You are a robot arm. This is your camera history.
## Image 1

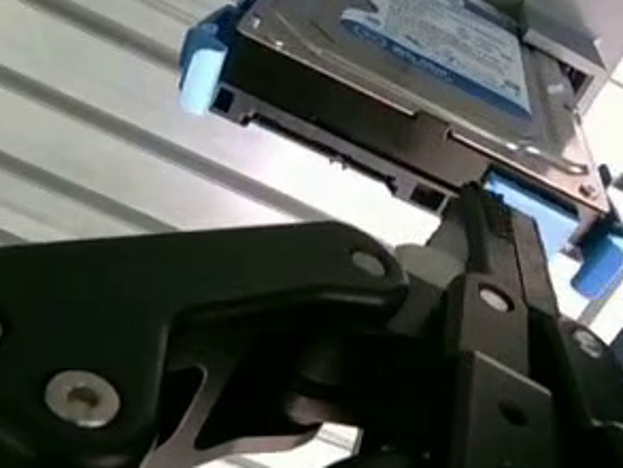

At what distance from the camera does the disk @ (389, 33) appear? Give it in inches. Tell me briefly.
Approximately 9.4 in.
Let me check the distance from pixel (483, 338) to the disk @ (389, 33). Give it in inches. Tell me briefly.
Approximately 5.9 in.
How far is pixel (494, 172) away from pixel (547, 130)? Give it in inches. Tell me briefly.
~1.4 in
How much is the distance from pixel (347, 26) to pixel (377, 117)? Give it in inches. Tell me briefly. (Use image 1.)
About 1.5 in apart.
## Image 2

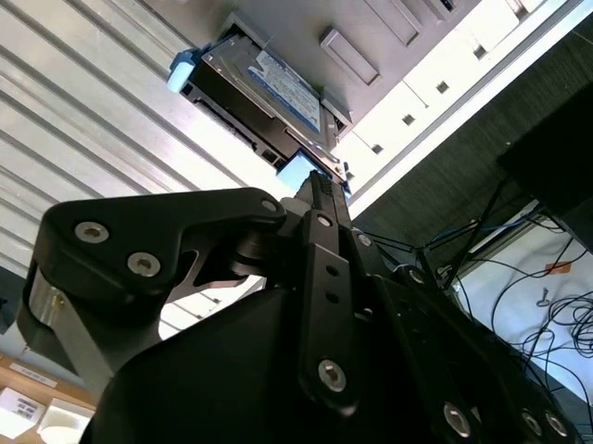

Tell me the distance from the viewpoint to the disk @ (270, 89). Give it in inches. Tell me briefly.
Estimated at 8.7 in.
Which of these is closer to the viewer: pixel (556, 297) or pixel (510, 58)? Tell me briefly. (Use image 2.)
Closer: pixel (510, 58)
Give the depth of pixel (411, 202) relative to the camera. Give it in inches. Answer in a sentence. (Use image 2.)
Its depth is about 52.3 in.
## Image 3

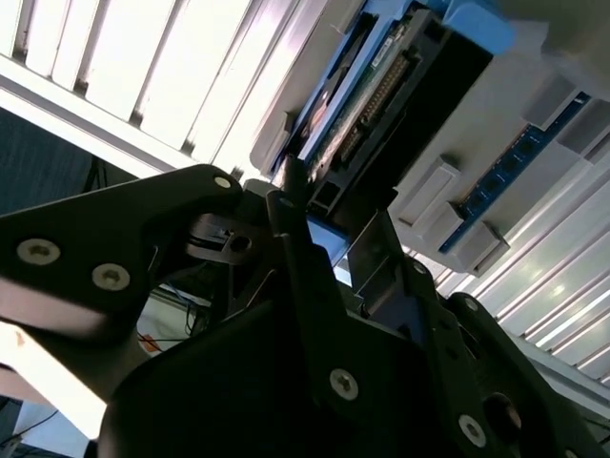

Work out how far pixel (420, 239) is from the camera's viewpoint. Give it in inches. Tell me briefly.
Somewhere near 11.8 in.
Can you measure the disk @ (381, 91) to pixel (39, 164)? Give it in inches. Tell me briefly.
Close to 54.9 in.
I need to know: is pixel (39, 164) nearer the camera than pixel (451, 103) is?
No
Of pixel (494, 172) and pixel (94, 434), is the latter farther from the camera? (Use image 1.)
No
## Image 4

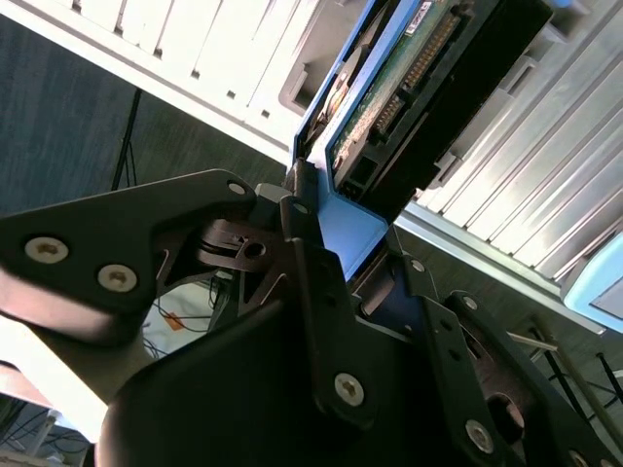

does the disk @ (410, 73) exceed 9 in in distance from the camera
No
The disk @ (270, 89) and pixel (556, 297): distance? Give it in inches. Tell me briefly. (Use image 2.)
roughly 60.2 in
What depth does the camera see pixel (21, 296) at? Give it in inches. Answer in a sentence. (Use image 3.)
It's about 2.4 in away.
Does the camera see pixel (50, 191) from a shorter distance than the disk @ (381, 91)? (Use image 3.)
No
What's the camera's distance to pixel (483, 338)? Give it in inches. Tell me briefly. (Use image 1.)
4.2 in, roughly.
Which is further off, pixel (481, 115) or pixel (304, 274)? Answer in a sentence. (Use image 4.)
Pixel (481, 115) is deeper.
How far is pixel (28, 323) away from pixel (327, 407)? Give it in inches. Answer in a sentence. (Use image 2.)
The distance is about 2.7 in.
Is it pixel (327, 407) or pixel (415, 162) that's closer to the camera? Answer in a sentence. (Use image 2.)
Pixel (327, 407) is in front.
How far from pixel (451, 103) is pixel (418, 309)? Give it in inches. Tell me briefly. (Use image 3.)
About 2.7 in, straight-line.
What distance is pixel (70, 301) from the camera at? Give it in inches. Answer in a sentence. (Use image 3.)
The camera is 2.4 in from pixel (70, 301).
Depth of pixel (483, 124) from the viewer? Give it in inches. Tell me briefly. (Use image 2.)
Close to 45.9 in.
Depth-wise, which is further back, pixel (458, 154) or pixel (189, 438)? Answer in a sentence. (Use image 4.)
Pixel (458, 154) is the more distant one.
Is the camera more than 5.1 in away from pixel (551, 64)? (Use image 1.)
Yes
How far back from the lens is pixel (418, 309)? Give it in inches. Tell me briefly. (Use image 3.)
Roughly 3.8 in from the viewpoint.
